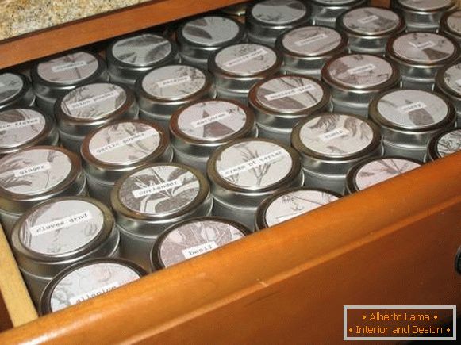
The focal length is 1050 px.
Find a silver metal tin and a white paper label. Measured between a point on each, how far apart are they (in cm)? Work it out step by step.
Silver metal tin: pixel (61, 238), depth ≈ 65.2 cm
White paper label: pixel (253, 163), depth ≈ 69.9 cm
Gap across the image ≈ 12.9 cm
Depth gap = 69.9 - 65.2 = 4.7 cm
Total distance = √(gap across the image² + depth gap²) = √(12.9² + 4.7²) = 13.7 cm
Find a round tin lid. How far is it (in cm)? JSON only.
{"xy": [87, 282], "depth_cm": 62.3}
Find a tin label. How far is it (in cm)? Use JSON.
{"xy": [199, 250], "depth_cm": 64.2}
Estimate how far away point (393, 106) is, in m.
0.744
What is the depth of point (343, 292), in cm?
59.9
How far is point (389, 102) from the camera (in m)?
0.748
